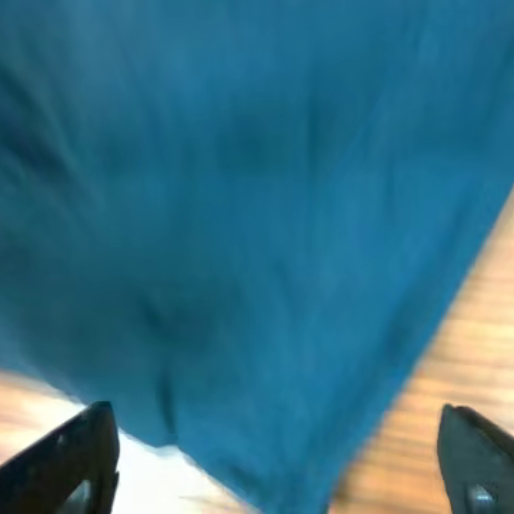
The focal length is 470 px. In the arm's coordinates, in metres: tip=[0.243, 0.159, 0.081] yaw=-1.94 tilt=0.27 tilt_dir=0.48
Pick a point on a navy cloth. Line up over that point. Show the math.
Navy cloth: pixel (173, 187)
Where the gripper would land: (336, 287)
Gap right in the picture ≈ -0.067 m
Gap up in the picture ≈ 0.037 m
Picture right, in the arm's axes = (cos(yaw), sin(yaw)) = (cos(-1.94), sin(-1.94)) = (-0.361, -0.933)
Picture up, in the arm's axes = (-sin(yaw), cos(yaw)) = (0.933, -0.361)
Move = gap right × picture right + gap up × picture up = -0.067 × (-0.361, -0.933) + 0.037 × (0.933, -0.361) = (0.059, 0.049) m
Target = tip + move = (0.243, 0.159) + (0.059, 0.049) = (0.302, 0.208) m
Distance to move = √(0.059² + 0.049²) = 0.077 m
Lined up already (within 0.02 m)? 0.077 ≥ 0.02, so no
